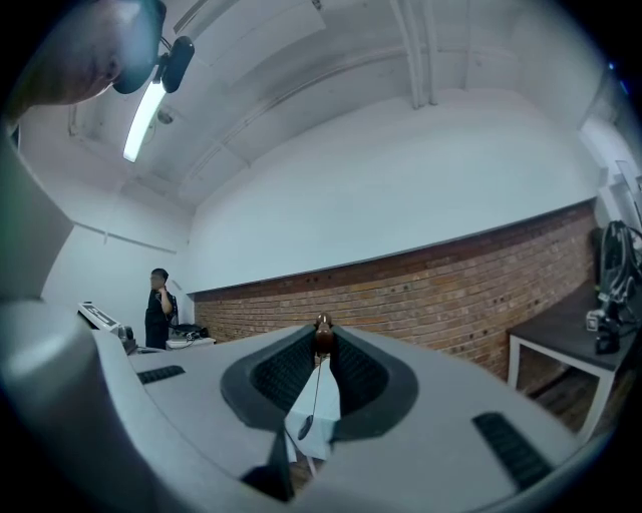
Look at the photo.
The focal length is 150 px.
The distance between the lens and the point at 263,234 is 1.37 meters.
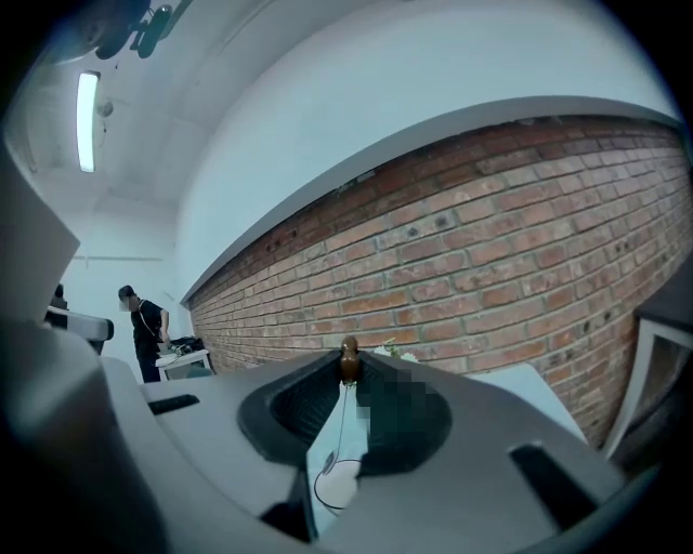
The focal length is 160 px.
The distance between the lens and the point at 377,205 is 0.49 meters.
